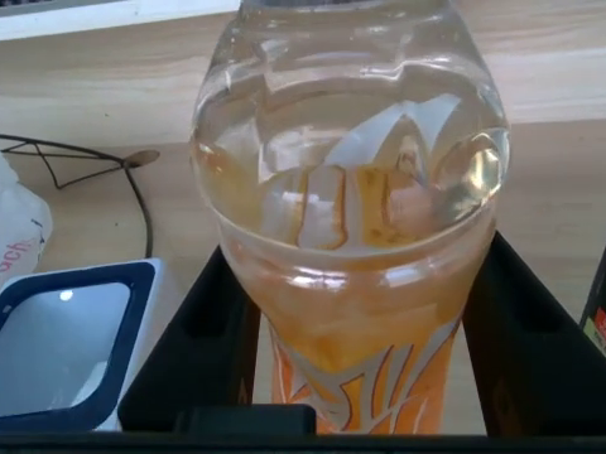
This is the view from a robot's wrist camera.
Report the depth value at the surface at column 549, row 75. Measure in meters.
I'd say 0.405 m.
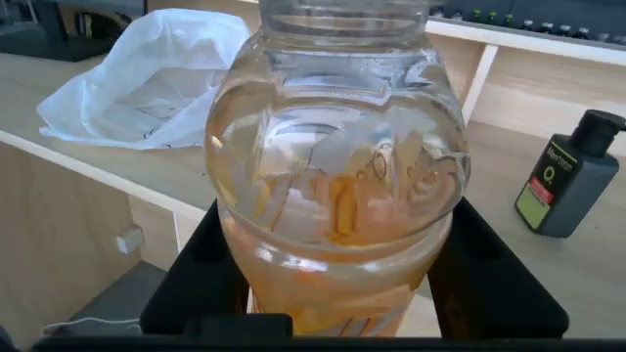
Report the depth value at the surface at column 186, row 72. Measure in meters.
I'd say 0.612 m.
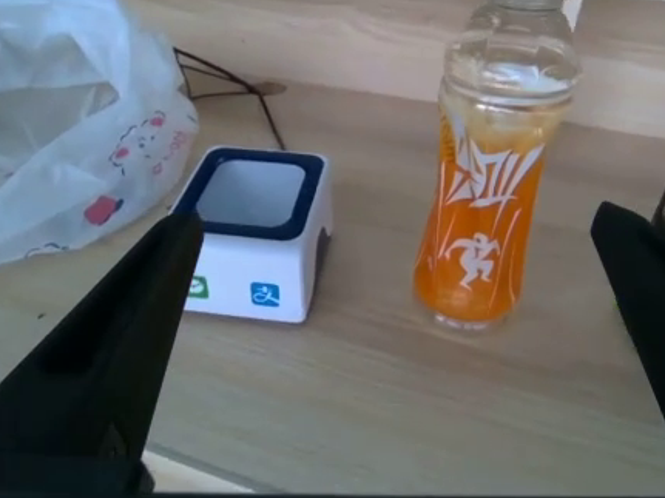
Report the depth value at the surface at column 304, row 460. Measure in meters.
I'd say 0.255 m.
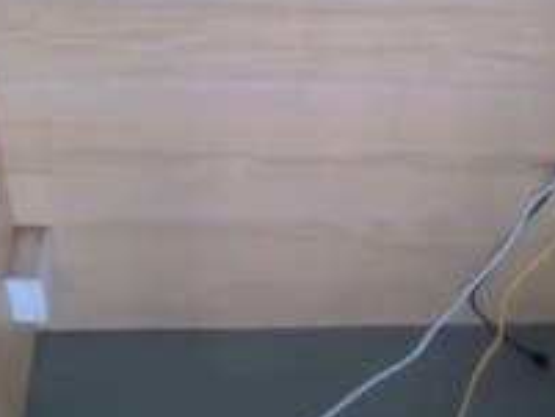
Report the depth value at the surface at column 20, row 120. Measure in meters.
I'd say 0.882 m.
